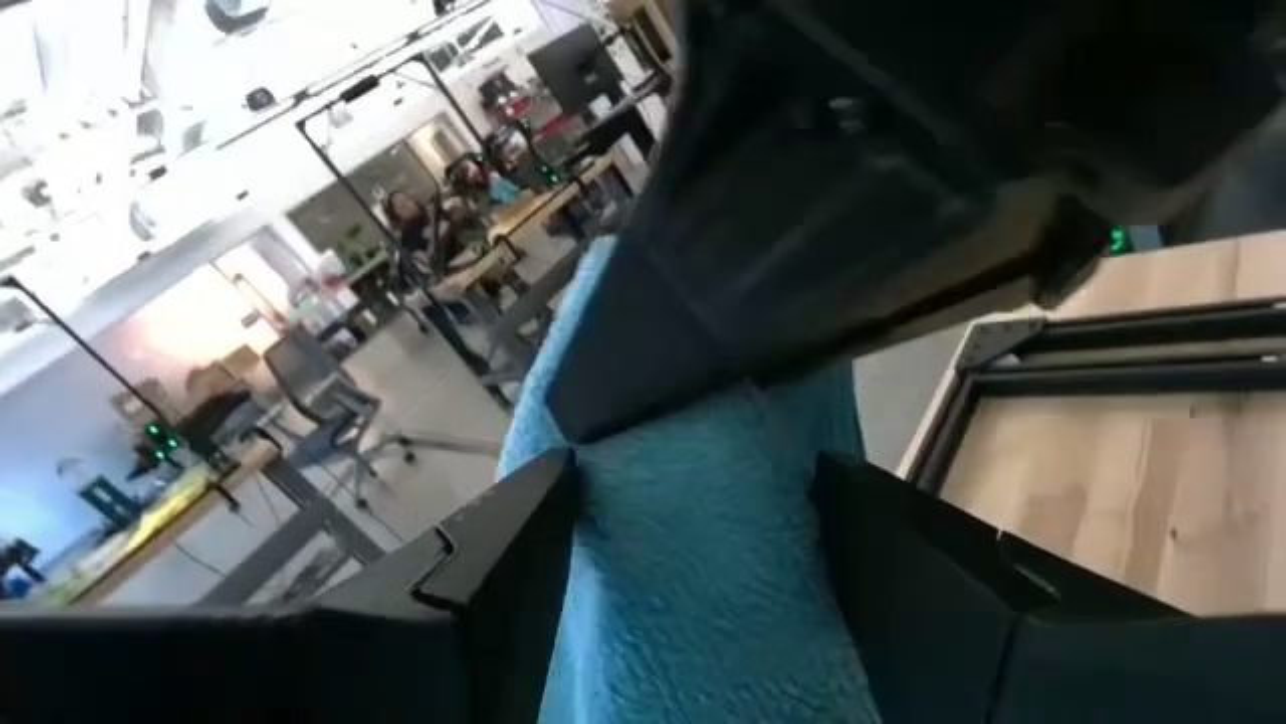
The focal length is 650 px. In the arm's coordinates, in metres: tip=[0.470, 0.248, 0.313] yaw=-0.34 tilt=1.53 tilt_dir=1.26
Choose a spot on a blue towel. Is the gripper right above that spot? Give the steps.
Blue towel: at (702, 544)
Where the gripper would land: (707, 480)
Offset right in the image ≈ -0.002 m
Offset up in the image ≈ -0.016 m
Image right, in the arm's axes = (cos(yaw), sin(yaw)) = (cos(-0.34), sin(-0.34)) = (0.943, -0.333)
Image up, in the arm's axes = (-sin(yaw), cos(yaw)) = (0.333, 0.943)
Move = offset right · image right + offset up · image up = -0.002 · (0.943, -0.333) + (-0.016) · (0.333, 0.943) = (-0.007, -0.014) m
New position = tip + move = (0.470, 0.248) + (-0.007, -0.014) = (0.463, 0.234) m
Length of the move = √((-0.007)² + (-0.014)²) = 0.016 m
Lined up (within 0.02 m)? 0.016 < 0.02, so yes
